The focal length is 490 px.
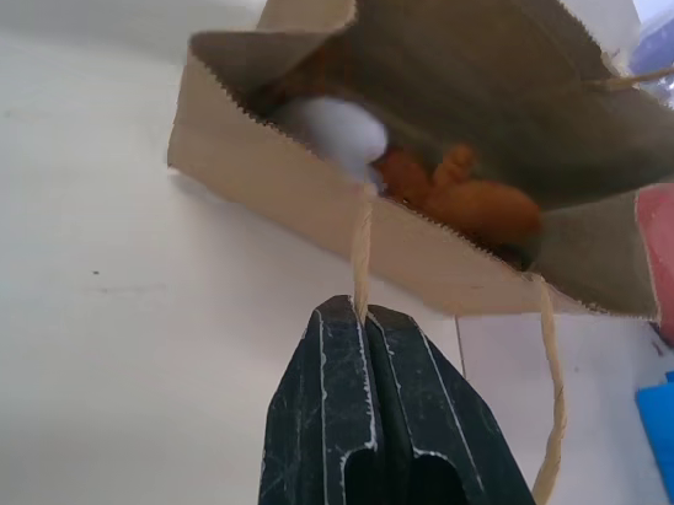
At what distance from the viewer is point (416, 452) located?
57 mm

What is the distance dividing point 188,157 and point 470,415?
21.2 cm

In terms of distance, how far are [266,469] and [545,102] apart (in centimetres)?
29.3

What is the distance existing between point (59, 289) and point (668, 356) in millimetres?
544

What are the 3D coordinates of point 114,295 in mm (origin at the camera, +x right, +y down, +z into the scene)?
(-109, 21, 233)

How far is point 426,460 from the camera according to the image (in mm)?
57

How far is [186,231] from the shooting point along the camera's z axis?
258mm

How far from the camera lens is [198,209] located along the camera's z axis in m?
0.265

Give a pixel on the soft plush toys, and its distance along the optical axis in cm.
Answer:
(418, 171), 31.5 cm

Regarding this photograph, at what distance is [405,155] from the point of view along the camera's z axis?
0.323 meters

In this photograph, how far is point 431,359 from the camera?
0.071 metres

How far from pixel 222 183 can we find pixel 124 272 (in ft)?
0.219

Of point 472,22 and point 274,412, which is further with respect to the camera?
point 472,22

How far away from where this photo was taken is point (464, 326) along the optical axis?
34.7cm

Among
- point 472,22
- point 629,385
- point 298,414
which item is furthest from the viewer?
point 629,385

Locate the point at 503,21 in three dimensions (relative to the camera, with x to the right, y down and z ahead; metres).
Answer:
(0.087, -0.122, 0.259)

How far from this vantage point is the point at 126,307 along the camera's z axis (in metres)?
0.233

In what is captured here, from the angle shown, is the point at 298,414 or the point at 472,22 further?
the point at 472,22
